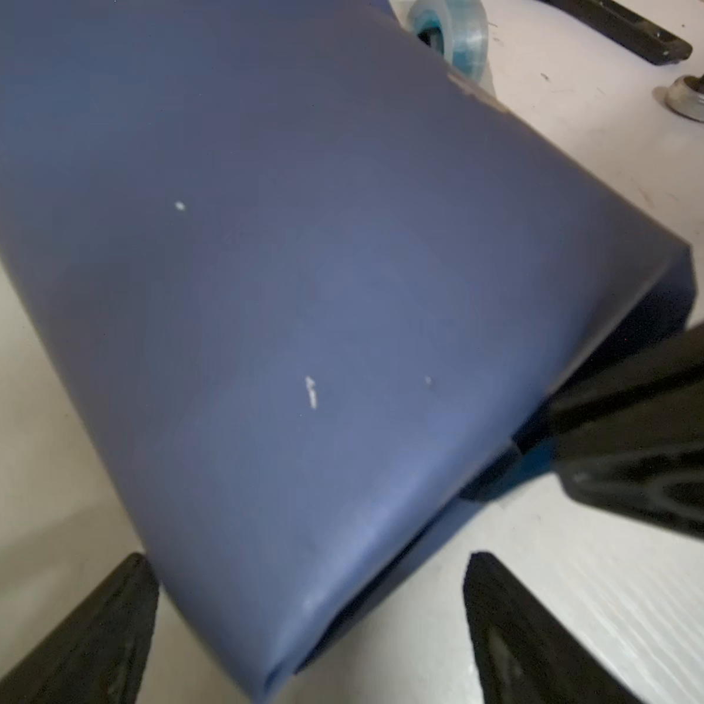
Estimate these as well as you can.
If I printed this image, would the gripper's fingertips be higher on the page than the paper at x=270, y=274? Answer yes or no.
no
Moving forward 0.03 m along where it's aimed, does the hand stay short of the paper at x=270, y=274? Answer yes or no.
no
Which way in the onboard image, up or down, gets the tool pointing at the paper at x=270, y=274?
up
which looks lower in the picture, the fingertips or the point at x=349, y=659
the point at x=349, y=659
